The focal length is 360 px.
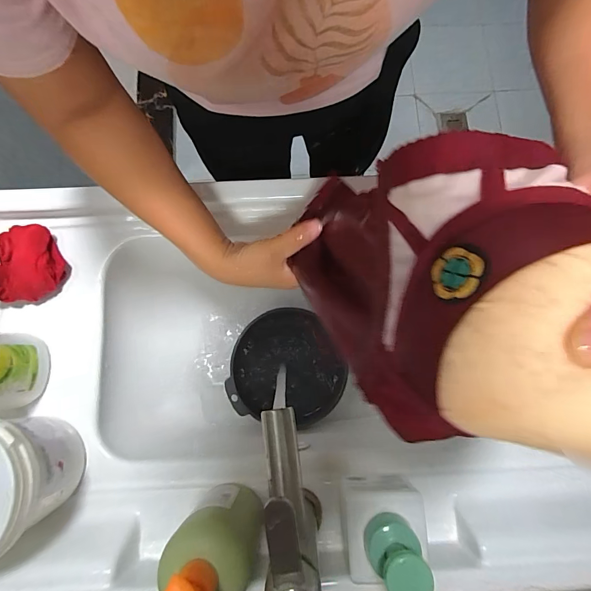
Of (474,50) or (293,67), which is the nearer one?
(293,67)

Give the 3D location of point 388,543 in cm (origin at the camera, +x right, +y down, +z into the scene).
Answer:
(8.2, 21.4, 32.6)

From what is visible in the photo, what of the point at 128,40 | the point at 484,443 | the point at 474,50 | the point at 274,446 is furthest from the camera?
the point at 474,50

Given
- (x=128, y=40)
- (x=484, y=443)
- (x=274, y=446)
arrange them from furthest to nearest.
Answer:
(x=484, y=443) > (x=274, y=446) > (x=128, y=40)

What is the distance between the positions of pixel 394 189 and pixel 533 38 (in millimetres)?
179

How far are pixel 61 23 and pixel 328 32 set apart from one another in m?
0.174

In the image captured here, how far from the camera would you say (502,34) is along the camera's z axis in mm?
1314

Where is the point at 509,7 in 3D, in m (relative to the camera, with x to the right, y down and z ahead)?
(0.812, -1.095, 1.295)

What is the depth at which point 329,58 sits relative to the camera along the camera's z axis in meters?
0.228

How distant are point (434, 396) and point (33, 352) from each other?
17.42 inches

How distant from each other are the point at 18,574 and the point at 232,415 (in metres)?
0.276

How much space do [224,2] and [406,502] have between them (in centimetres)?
42.0

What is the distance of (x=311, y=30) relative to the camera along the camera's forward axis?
8.13 inches

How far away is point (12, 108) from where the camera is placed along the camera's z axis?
53.3 centimetres

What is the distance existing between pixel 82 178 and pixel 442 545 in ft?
2.494

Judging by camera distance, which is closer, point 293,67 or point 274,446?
point 293,67

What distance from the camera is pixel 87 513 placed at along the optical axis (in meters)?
0.416

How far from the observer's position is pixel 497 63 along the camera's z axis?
51.91 inches

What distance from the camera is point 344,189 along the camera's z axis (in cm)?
34.7

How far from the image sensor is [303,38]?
21.1cm

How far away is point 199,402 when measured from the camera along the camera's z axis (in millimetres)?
557

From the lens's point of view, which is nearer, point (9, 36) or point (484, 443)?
point (9, 36)

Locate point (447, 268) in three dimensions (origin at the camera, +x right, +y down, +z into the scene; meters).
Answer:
(0.063, -0.012, 0.147)
